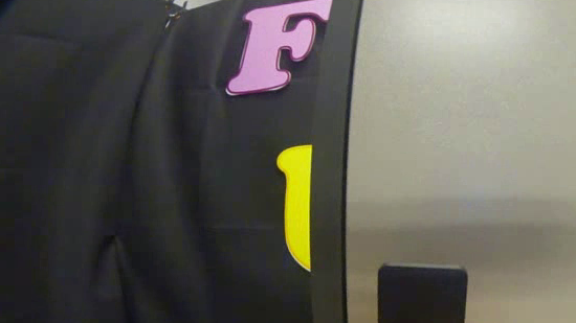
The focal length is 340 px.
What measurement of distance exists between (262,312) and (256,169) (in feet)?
1.219

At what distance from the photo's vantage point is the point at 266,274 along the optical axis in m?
0.729

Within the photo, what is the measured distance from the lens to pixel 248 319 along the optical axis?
727 millimetres

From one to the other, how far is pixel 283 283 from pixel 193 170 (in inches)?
14.57

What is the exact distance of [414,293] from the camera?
3.74 inches

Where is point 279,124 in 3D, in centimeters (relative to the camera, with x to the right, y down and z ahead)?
(-2.4, -9.4, 76.7)

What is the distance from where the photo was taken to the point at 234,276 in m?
0.746

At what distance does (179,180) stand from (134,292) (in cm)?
36.2

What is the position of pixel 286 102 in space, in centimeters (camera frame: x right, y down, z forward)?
(-1.1, -15.2, 77.1)

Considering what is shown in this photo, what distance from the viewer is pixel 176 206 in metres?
0.797

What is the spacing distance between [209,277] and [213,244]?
0.092 metres

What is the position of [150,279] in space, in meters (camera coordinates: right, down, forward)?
(-0.389, 0.308, 0.789)

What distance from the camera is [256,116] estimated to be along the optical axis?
0.784 m

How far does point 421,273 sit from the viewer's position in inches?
3.77

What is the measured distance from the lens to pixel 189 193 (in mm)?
794

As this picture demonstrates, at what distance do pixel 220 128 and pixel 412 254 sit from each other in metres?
0.714

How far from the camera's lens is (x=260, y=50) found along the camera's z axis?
809 millimetres

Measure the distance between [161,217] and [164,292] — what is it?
0.690 feet
